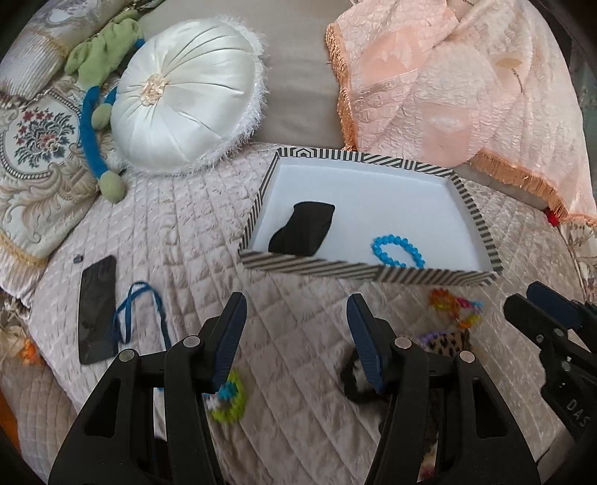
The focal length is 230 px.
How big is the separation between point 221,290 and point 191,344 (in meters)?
0.18

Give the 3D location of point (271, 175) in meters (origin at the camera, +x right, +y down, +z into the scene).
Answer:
(-0.037, -0.106, 0.340)

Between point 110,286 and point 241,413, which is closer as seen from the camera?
point 241,413

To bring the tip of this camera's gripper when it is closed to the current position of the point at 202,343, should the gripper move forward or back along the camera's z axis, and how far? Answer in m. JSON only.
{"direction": "back", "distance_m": 0.056}

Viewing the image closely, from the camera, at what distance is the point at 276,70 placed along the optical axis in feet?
1.27

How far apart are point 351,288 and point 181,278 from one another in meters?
0.20

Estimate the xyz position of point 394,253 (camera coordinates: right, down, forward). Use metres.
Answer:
(0.122, 0.011, 0.267)

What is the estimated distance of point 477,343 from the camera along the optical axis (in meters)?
0.18

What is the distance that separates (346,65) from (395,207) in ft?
0.98

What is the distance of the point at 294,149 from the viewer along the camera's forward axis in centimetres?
37.2

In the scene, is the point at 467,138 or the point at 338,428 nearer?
the point at 338,428

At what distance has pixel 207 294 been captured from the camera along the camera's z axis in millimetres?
239

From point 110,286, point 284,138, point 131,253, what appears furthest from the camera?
point 284,138

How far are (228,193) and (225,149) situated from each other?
94 millimetres

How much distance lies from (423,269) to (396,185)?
0.643 feet

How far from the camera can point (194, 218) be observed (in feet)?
1.05

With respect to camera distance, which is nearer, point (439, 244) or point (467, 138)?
point (439, 244)

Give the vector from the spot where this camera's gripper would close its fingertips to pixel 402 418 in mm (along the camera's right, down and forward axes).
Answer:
(29, 11, -87)

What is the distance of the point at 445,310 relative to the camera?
21.5cm

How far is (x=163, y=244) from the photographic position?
0.28 m

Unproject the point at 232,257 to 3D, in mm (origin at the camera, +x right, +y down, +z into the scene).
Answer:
(-77, 15, 274)

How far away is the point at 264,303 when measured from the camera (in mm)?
234

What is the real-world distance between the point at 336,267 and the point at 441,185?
30.1 centimetres

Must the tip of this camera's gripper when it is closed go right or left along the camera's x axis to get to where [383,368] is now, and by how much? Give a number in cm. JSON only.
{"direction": "right", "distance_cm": 3.0}

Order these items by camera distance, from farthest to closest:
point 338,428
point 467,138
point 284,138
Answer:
point 284,138 → point 467,138 → point 338,428

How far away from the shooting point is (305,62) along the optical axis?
36.8 cm

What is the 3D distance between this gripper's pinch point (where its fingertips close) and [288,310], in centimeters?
10.3
